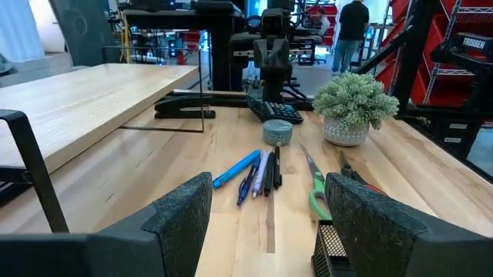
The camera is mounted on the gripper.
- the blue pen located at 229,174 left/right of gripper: left
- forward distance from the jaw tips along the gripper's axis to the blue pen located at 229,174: 10.3 in
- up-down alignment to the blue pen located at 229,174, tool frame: down by 5.2 in
